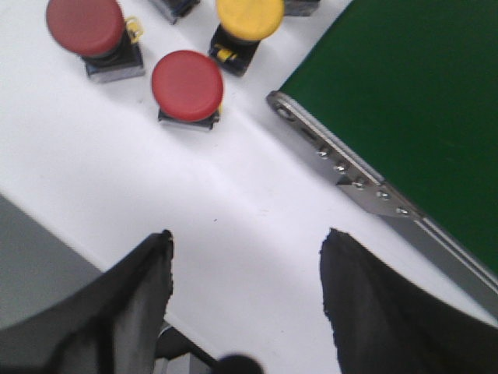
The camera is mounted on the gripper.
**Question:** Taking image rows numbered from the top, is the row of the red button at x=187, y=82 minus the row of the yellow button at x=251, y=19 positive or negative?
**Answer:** Positive.

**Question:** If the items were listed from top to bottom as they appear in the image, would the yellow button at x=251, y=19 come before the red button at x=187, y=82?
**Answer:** Yes.

